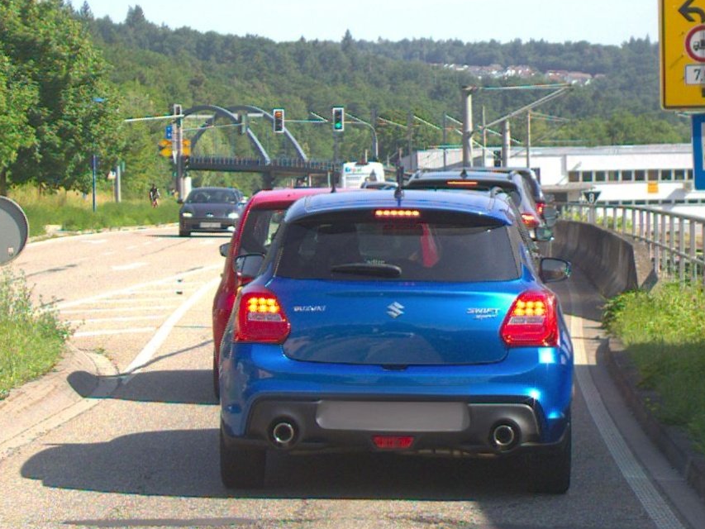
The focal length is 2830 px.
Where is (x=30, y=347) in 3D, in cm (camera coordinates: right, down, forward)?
(-230, 59, 2016)

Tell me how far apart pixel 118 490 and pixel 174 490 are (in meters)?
0.29

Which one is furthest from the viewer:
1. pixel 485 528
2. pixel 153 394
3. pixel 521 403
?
pixel 153 394

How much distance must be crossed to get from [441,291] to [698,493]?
159 centimetres

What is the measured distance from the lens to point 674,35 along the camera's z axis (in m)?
27.3

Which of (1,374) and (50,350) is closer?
(1,374)

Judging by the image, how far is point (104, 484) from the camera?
1368 centimetres

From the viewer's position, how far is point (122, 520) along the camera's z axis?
12.5m

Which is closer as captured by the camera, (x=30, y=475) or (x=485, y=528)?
(x=485, y=528)

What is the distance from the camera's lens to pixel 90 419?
17266mm

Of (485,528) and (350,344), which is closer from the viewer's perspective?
(485,528)

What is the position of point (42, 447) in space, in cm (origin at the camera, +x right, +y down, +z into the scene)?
(-168, 99, 1532)

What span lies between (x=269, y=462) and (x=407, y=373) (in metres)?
0.91

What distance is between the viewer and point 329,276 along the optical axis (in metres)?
13.5

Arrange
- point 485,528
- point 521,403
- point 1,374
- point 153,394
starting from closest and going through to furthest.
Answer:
point 485,528 < point 521,403 < point 1,374 < point 153,394

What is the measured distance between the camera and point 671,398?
17.3 meters

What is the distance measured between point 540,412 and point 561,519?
692mm

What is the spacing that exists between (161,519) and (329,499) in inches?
42.0

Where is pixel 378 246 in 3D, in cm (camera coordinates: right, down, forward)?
(14, -9, 1475)

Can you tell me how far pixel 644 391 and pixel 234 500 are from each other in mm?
7180

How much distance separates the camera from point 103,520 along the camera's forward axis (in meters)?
12.5

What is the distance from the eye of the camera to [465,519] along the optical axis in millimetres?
12750

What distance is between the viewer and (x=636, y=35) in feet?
89.9
